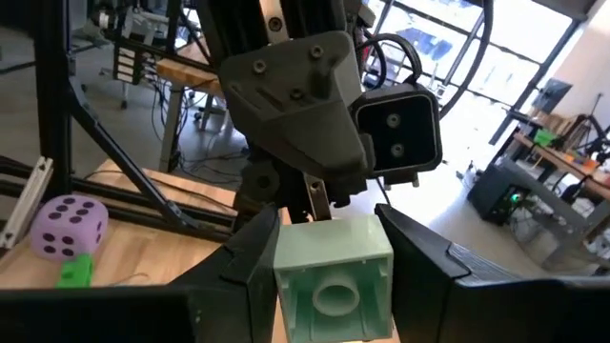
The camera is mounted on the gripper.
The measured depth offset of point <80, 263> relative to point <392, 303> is 0.38 m.
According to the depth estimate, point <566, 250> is 2.86 m from the camera.
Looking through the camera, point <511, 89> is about 4.41 m away.
